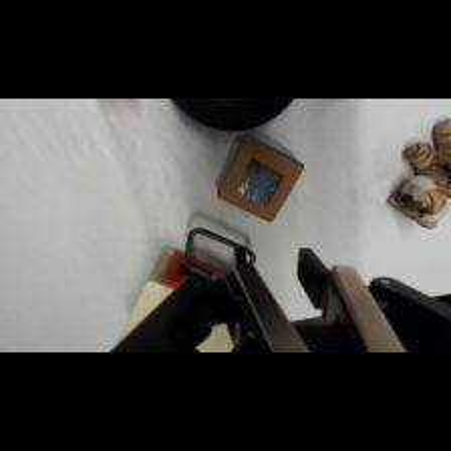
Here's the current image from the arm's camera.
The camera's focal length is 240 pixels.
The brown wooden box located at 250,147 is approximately 9cm in width.
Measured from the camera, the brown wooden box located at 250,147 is 32cm away.
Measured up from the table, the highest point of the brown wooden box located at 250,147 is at 4cm.
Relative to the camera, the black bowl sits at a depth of 32cm.
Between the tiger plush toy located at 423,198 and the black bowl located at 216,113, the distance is 30cm.
